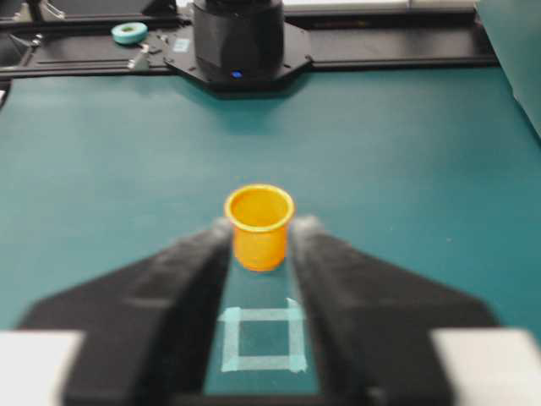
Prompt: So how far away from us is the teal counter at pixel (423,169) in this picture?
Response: Approximately 61 centimetres

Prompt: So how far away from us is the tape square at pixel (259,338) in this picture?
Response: Approximately 44 centimetres

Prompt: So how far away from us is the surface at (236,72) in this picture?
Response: Approximately 72 centimetres

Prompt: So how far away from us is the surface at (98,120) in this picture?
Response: Approximately 68 centimetres

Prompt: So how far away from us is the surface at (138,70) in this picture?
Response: Approximately 76 centimetres

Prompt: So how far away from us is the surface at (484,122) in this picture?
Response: Approximately 68 centimetres

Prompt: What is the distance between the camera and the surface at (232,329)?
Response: Approximately 45 centimetres

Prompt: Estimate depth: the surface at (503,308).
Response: Approximately 46 centimetres

